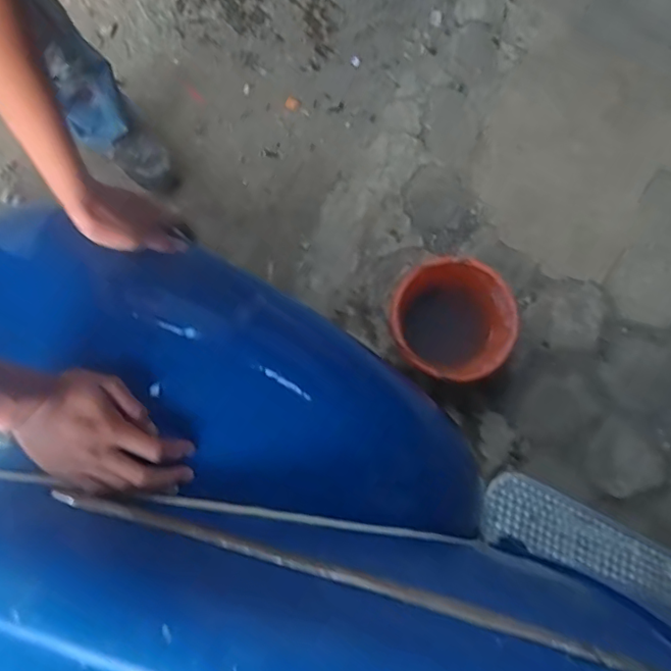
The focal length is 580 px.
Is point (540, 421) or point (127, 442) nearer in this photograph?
point (127, 442)

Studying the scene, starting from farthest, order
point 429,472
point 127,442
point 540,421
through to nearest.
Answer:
point 540,421, point 429,472, point 127,442

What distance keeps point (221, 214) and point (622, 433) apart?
3.347ft

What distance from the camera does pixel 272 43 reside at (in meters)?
1.388

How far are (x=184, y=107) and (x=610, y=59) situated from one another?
39.90 inches

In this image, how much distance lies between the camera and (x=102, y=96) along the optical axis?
3.520ft

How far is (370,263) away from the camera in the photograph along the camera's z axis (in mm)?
1298

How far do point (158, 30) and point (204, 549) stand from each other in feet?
4.259

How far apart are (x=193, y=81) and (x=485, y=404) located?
3.258 ft

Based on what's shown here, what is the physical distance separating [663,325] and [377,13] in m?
0.991

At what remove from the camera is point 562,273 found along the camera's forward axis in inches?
52.13

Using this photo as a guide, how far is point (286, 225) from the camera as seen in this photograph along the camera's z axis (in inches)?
52.34

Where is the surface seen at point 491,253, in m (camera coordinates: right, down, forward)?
(0.352, -0.186, 1.315)

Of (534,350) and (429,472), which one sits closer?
(429,472)

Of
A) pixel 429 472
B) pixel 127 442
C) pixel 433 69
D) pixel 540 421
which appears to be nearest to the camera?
pixel 127 442

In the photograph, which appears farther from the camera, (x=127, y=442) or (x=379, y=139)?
(x=379, y=139)

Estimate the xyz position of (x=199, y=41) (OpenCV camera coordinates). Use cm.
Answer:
(-32.2, -69.5, 137.2)

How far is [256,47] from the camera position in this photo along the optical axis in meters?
1.381

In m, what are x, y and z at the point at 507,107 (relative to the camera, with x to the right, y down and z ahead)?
(0.418, -0.555, 1.413)

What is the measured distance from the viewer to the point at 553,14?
4.552 ft

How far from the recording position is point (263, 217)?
1.334m

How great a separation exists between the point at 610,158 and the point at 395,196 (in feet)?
1.748

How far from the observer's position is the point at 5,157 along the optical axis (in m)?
1.286
